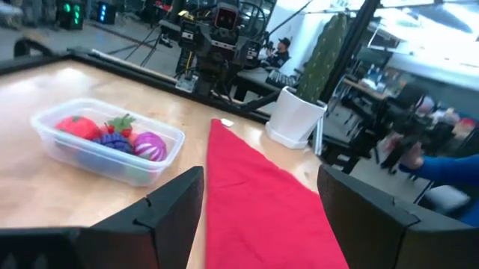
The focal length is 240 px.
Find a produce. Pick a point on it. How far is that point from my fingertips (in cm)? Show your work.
Where the fingertips would meet: pixel (263, 179), depth ≈ 11.0 cm
Produce: pixel (118, 125), depth ≈ 35.0 cm
Ahead = object depth - fingertip depth = 35.0 - 11.0 = 24.0 cm
Right of the fingertips ≈ -18.8 cm
Down from the fingertips ≈ -3.5 cm
Straight-line distance = √(ahead² + right² + down²) = √(24.0² + (-18.8)² + (-3.5)²) = 30.7 cm
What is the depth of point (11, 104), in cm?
37.7
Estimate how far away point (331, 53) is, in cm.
59.1
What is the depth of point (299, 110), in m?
0.615
